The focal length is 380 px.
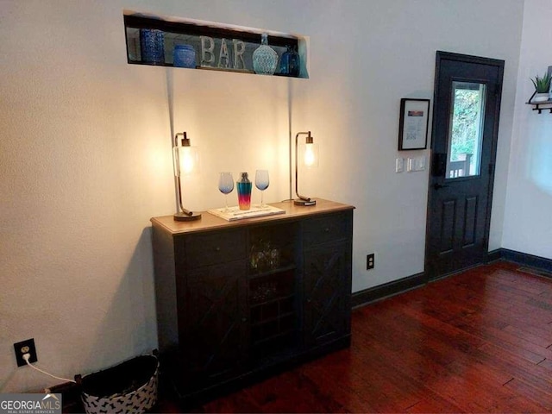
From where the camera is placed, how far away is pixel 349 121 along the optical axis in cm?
279

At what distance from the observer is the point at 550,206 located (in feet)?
12.1

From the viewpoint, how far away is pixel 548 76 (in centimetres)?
349

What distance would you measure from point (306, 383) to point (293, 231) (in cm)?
85

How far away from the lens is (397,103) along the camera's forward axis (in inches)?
118

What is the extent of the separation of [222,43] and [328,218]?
125cm

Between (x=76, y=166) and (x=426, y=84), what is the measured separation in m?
2.69

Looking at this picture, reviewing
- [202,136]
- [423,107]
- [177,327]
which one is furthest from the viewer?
[423,107]

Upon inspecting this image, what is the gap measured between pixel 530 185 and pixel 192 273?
3.59 meters

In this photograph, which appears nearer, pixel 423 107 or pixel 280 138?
pixel 280 138

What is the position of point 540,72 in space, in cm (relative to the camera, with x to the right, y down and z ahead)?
(250, -128, 360)

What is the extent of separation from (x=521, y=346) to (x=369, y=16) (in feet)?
8.10

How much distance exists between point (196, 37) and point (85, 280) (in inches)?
59.0

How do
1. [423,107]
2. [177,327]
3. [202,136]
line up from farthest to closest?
1. [423,107]
2. [202,136]
3. [177,327]

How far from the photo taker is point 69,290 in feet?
6.37

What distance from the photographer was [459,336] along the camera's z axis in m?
2.60

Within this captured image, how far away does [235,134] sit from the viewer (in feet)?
7.61

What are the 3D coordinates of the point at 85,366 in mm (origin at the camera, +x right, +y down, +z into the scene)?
(-1016, 850, 2033)

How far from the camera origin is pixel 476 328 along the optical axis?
271 centimetres

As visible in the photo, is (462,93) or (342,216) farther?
(462,93)

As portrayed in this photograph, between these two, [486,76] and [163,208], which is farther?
[486,76]

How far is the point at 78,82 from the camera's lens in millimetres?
1832

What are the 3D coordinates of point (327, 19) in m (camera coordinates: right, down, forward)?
(0.34, -1.26, 2.55)
